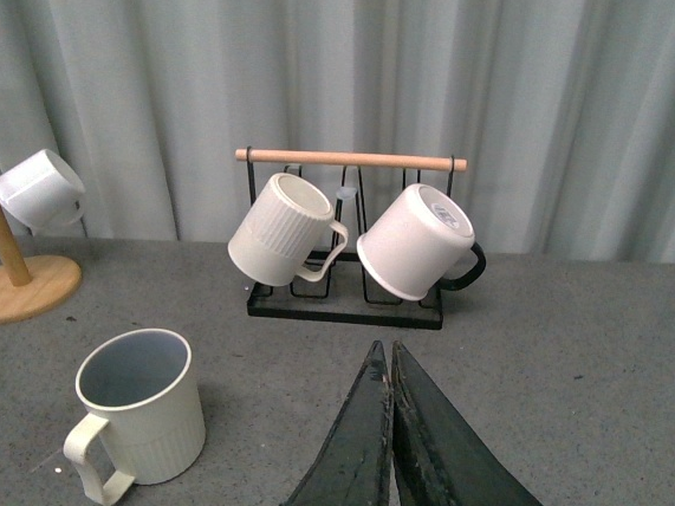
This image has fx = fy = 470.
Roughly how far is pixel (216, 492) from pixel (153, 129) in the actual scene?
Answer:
Roughly 46.0 centimeters.
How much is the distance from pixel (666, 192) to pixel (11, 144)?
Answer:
Roughly 88.4 centimeters.
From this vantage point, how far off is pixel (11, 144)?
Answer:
61.7 centimeters or so.
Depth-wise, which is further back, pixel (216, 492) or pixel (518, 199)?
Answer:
Pixel (518, 199) lies farther out.
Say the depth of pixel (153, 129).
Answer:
I'd say 62.2 centimeters.
